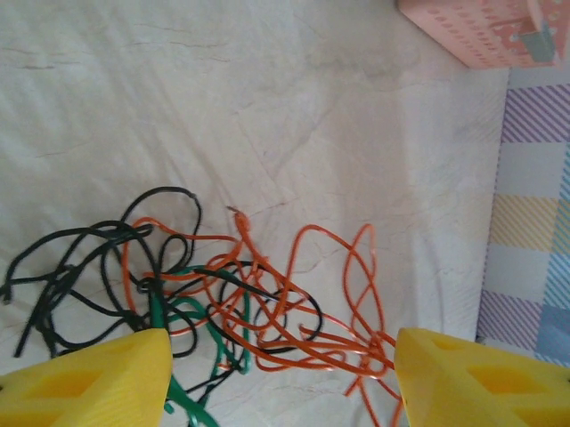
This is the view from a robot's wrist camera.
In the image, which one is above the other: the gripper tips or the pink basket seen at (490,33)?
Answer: the pink basket seen at (490,33)
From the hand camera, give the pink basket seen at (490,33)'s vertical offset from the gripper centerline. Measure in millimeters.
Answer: up by 81 mm
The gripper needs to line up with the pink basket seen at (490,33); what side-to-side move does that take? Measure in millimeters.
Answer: right by 165 mm
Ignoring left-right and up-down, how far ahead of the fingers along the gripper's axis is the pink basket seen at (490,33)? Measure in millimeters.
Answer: about 239 mm
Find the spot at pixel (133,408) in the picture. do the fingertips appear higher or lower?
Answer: higher
